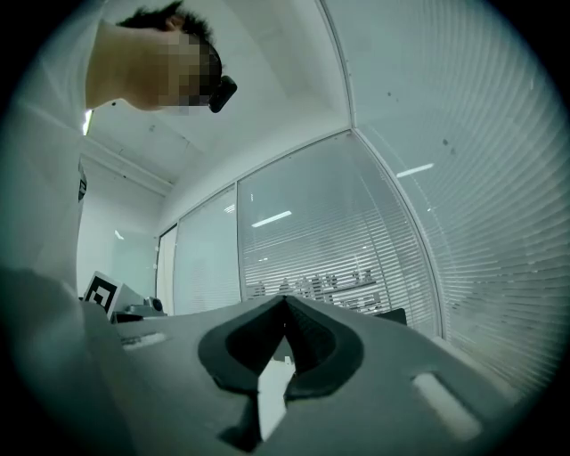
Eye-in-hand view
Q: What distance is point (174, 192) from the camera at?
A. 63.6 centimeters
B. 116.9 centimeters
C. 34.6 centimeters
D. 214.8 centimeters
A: D.
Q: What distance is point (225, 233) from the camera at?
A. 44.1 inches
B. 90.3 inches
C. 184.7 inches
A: A.
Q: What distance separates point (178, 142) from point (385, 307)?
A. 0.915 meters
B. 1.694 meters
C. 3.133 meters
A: C.
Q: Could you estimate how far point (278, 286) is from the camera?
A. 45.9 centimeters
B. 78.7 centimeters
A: B.
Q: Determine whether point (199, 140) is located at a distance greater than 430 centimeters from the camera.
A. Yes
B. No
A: B.
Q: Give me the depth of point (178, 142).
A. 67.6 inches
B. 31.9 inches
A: A.
